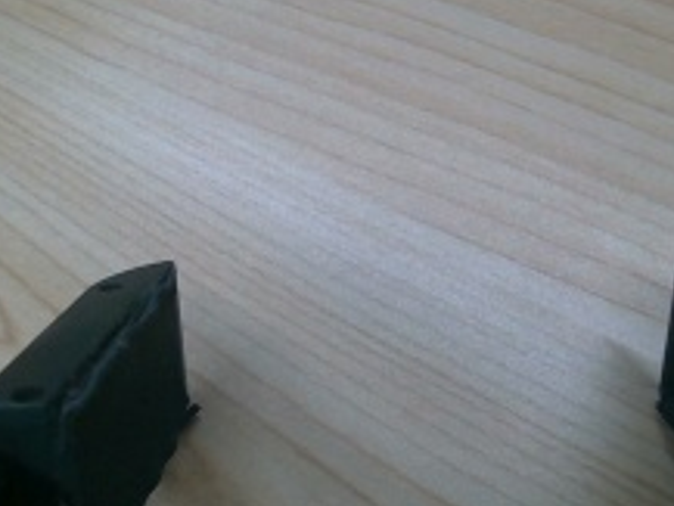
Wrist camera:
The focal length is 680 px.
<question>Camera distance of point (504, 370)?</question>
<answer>10.4 cm</answer>
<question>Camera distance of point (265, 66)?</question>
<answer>13.8 cm</answer>
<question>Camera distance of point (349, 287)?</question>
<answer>11.2 cm</answer>
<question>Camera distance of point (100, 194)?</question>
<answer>12.4 cm</answer>
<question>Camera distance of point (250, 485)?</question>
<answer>9.8 cm</answer>
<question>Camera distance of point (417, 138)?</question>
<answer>12.7 cm</answer>
